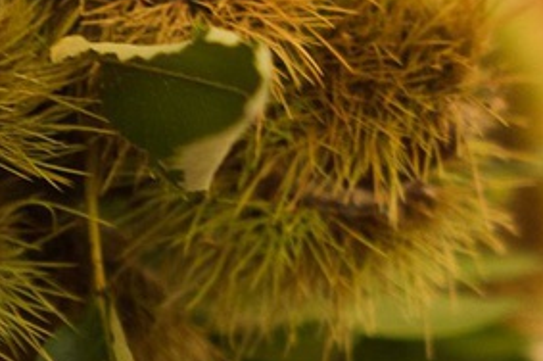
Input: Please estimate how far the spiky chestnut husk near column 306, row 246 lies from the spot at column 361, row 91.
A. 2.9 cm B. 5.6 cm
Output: A. 2.9 cm
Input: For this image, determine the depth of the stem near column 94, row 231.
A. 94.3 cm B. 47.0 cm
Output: B. 47.0 cm
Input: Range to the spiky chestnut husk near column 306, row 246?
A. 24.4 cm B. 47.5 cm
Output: B. 47.5 cm
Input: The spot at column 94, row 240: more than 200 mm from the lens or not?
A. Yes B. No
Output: A. Yes
